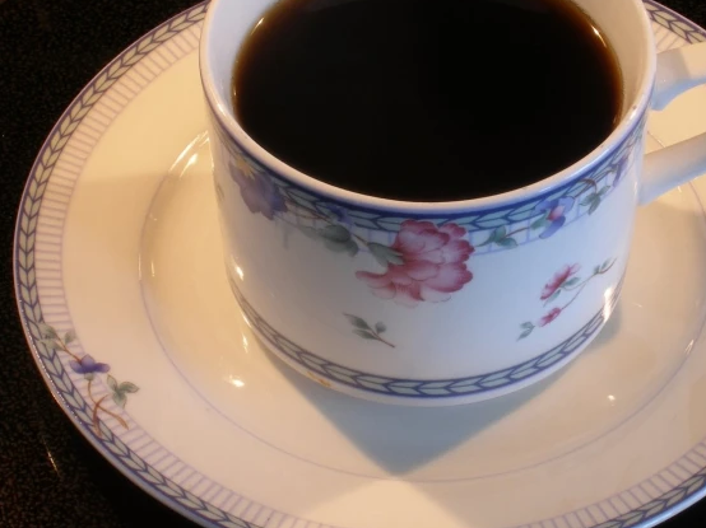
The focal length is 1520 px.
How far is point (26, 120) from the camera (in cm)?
37.8
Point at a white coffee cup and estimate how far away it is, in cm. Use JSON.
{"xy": [475, 250], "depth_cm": 26.4}
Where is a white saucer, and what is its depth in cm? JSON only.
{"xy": [410, 459], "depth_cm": 29.8}
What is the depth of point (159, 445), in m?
0.293
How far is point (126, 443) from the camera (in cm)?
29.2
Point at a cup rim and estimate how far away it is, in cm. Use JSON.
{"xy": [447, 204], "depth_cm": 25.6}
